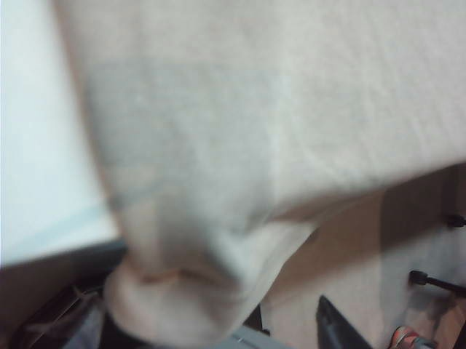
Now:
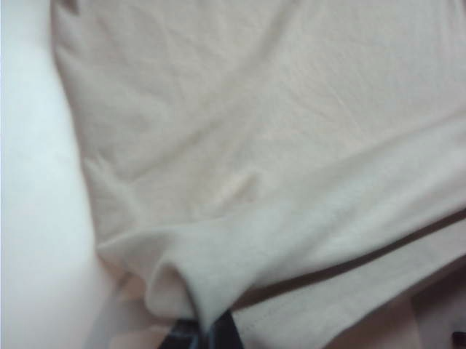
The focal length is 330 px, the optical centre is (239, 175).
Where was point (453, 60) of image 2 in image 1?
out of view
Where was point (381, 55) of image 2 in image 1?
out of view
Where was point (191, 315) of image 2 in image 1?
on the gripper
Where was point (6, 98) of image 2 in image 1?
out of view
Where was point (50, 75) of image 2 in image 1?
out of view
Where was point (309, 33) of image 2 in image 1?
out of view
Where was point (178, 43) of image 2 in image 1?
out of view
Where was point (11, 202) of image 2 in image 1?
out of view
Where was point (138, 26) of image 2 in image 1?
out of view
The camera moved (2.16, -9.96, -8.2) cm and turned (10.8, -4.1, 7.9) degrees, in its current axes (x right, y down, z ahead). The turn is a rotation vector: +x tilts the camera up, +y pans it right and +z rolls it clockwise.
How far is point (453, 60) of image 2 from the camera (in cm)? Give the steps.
In image 1: out of view, so can't triangulate
Depth ≈ 39.8 cm
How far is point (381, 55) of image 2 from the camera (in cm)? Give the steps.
In image 1: out of view, so can't triangulate
Depth ≈ 33.6 cm
